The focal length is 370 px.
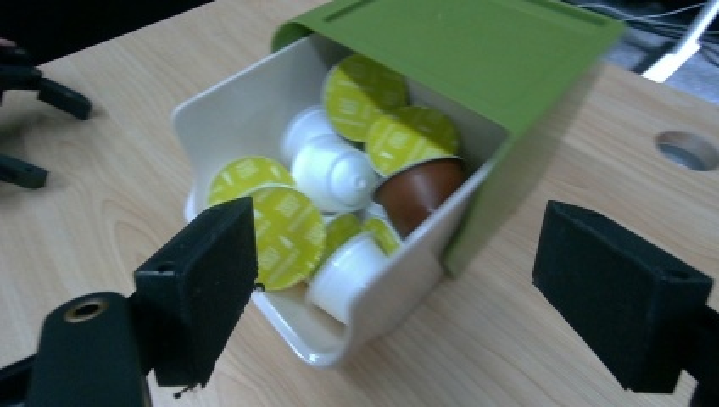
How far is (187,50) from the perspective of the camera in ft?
1.409

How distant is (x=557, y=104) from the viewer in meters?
0.166

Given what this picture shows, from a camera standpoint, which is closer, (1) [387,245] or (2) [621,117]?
(1) [387,245]

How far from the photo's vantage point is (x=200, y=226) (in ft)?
0.255

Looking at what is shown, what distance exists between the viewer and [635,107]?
34.8 cm

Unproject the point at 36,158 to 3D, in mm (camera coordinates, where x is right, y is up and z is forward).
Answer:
(-284, 39, 322)

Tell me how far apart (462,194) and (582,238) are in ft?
0.223

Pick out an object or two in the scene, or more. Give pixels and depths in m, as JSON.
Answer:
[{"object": "tray wall", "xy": [229, 111], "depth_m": 0.205}, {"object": "white capsule", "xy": [334, 170], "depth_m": 0.210}]

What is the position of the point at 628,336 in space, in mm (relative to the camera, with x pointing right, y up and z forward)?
(50, -25, 67)

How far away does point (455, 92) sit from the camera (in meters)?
0.162

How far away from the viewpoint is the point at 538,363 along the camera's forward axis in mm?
212

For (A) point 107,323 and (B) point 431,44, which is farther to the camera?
(B) point 431,44

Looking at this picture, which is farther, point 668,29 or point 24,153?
point 668,29

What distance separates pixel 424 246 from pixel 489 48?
0.112 meters

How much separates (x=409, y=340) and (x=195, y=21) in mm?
472

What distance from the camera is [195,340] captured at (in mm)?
67

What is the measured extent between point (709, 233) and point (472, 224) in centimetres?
21.4

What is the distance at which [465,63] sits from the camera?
18.1cm
